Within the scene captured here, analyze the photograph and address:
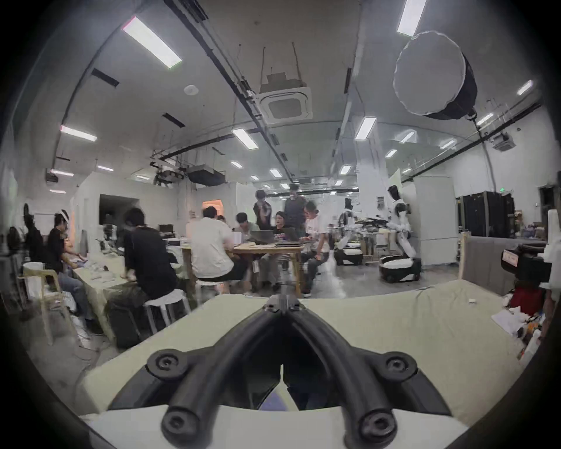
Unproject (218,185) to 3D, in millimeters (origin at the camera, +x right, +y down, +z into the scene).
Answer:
(-2882, -1823, 7266)

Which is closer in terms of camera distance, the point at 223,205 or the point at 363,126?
the point at 363,126

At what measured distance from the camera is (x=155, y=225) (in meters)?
5.68

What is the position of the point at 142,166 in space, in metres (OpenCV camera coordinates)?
(-6.397, -2.710, 5.598)

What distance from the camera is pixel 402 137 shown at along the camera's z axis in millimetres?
5358

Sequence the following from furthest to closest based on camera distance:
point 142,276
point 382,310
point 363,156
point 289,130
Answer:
point 289,130
point 363,156
point 142,276
point 382,310

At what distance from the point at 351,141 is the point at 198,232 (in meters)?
6.99

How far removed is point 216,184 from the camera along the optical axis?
7.21 m

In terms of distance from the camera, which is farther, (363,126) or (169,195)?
(169,195)

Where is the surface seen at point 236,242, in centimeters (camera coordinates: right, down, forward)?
(-60.3, 24.5, 221.6)

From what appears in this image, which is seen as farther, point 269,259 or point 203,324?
point 269,259

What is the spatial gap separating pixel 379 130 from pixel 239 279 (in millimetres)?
7435

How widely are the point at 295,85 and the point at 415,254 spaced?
346.9 cm

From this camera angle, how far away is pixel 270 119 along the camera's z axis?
3095mm

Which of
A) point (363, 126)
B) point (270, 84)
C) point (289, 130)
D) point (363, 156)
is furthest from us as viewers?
point (289, 130)

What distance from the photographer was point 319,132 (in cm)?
631.5

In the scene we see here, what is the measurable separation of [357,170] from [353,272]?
414.1cm

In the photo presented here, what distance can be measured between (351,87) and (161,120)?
6.45 meters

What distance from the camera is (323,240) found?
90.17 inches

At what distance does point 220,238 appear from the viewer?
1.57 meters

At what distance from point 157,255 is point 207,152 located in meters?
7.45

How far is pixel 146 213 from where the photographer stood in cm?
531.1

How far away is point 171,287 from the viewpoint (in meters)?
1.12
